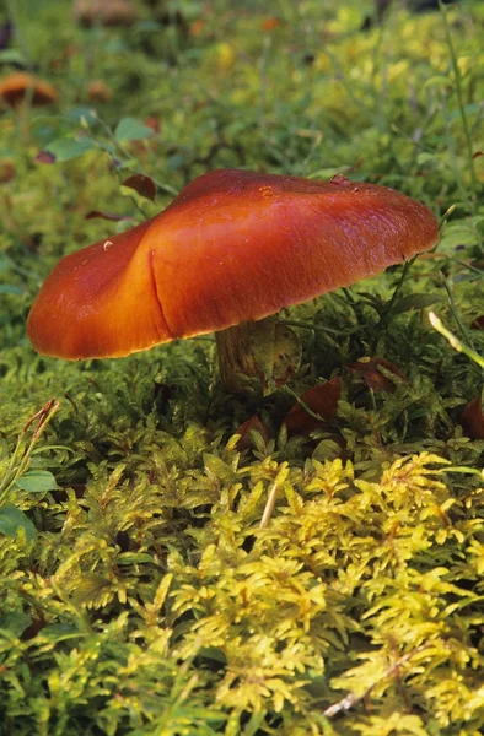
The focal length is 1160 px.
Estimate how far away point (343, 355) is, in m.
0.260
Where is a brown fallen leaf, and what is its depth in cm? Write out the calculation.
Pixel: (316, 405)
Edges: (289, 432), (342, 382)
Size in the image = sqrt((342 - 289)^2 + (432 - 382)^2) = 73 px
Physical size ≈ 1.5 cm
Depth = focal length * physical size / size in the image = 1160 * 1.5 / 73 = 23.8 cm
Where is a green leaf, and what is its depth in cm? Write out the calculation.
Pixel: (415, 302)
Edges: (392, 308), (444, 297)
Size in the image = sqrt((444 - 392)^2 + (308 - 297)^2) = 53 px
Physical size ≈ 1.2 cm
Depth = focal length * physical size / size in the image = 1160 * 1.2 / 53 = 26.3 cm
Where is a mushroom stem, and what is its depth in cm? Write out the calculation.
Pixel: (257, 356)
Edges: (219, 368), (299, 342)
Size in the image = sqrt((299 - 219)^2 + (368 - 342)^2) = 84 px
Physical size ≈ 1.8 cm
Depth = focal length * physical size / size in the image = 1160 * 1.8 / 84 = 24.9 cm
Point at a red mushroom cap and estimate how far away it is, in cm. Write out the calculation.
Pixel: (224, 261)
Edges: (28, 320), (423, 206)
Size in the image = sqrt((423 - 28)^2 + (320 - 206)^2) = 411 px
Physical size ≈ 7.8 cm
Depth = focal length * physical size / size in the image = 1160 * 7.8 / 411 = 22.0 cm
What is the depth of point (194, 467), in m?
0.245
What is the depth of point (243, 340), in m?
0.250
